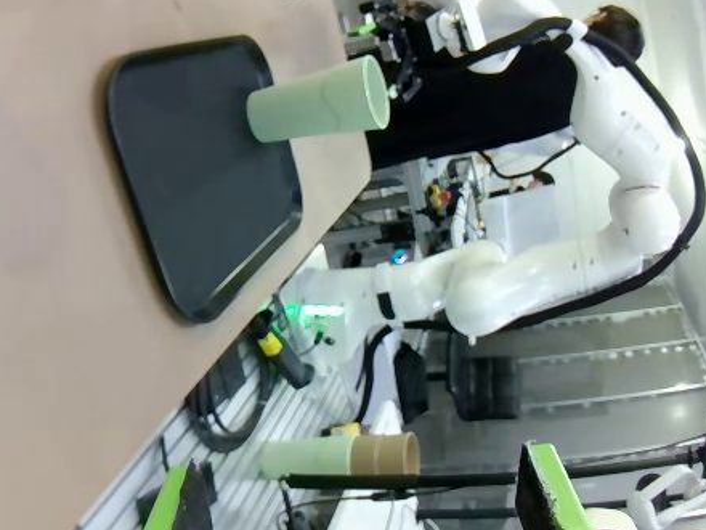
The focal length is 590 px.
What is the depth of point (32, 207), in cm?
38.3
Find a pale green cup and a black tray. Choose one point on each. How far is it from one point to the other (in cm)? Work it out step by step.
Pale green cup: at (342, 98), depth ≈ 64.4 cm
Black tray: at (214, 193), depth ≈ 61.4 cm
Difference across the image ≈ 17.7 cm
Depth difference = 64.4 − 61.4 = 3.0 cm
Distance = √(difference across the image² + depth difference²) = √(17.7² + 3.0²) = 18.0 cm
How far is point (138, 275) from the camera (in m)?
0.49
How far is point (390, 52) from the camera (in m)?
0.80
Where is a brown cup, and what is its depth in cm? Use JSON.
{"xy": [379, 455], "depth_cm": 83.7}
